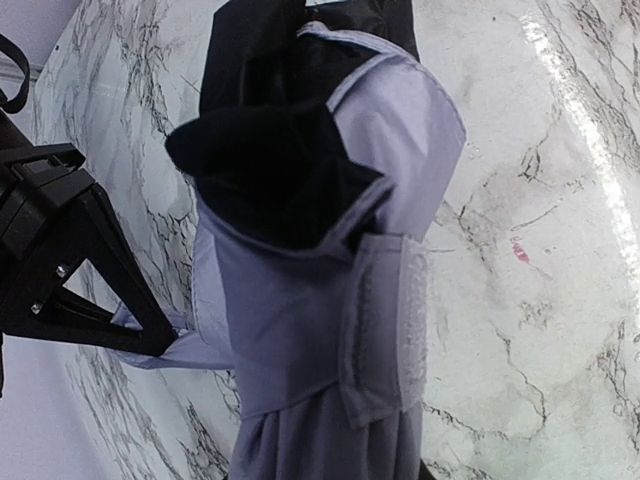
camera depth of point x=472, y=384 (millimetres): 134
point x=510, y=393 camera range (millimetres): 126
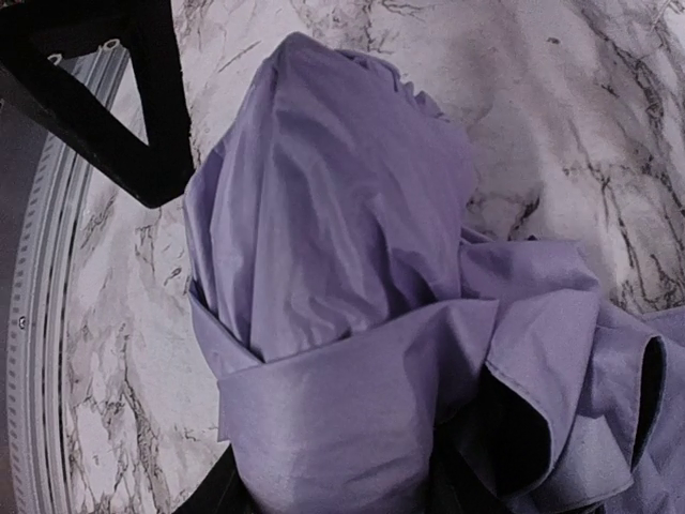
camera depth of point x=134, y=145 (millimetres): 76
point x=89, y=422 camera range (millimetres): 163
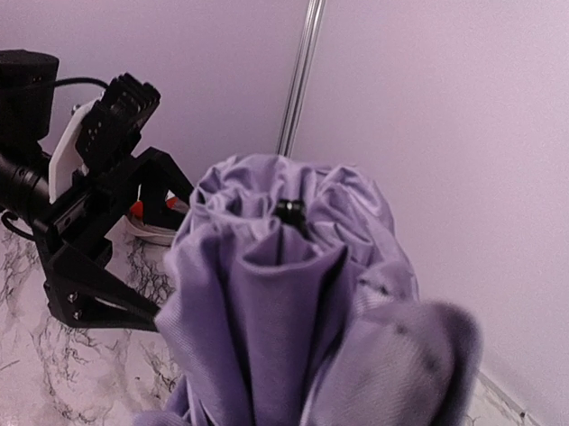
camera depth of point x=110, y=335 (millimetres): 321
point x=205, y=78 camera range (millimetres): 656
